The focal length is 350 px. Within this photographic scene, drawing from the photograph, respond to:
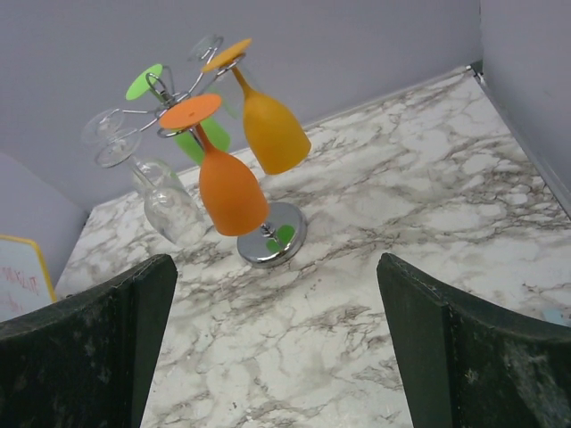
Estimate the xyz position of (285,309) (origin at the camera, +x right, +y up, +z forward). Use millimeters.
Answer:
(-4, -156, 586)

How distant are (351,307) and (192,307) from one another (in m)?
0.316

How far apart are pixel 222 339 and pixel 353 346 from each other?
232 millimetres

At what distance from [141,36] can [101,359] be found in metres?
0.787

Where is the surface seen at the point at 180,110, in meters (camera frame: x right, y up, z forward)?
(-0.125, 0.124, 0.405)

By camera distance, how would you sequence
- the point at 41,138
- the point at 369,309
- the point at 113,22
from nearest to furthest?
the point at 369,309
the point at 113,22
the point at 41,138

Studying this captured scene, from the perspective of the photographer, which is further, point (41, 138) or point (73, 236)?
point (73, 236)

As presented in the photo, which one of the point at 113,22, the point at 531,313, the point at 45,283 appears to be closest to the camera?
the point at 531,313

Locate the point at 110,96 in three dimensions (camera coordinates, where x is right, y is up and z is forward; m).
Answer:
(-0.422, 0.284, 0.821)

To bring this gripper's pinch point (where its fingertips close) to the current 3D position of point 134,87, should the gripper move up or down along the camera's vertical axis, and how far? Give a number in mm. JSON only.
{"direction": "up", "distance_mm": 222}

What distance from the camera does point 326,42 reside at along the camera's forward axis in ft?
2.413

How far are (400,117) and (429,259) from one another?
1.183 ft

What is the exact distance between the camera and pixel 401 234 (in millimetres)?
582

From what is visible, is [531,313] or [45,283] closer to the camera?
[531,313]

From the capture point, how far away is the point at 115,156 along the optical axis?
41.4 centimetres

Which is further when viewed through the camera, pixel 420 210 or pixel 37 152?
pixel 37 152

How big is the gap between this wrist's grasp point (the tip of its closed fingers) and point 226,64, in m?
0.346

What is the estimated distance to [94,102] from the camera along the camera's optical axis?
0.831 metres

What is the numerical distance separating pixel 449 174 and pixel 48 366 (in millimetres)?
645

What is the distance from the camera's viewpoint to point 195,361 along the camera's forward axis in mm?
598

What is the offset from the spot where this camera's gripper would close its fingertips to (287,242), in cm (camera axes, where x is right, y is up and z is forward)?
(0.5, -2.8, 50.3)

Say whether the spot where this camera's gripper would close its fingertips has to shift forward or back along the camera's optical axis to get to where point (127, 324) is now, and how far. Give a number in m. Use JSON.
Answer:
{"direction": "back", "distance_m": 0.043}

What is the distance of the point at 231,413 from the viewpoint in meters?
0.517

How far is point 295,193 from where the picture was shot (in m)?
0.748

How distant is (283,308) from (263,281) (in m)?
0.074

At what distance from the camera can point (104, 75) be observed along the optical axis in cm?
77.9

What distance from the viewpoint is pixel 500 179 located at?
22.23 inches
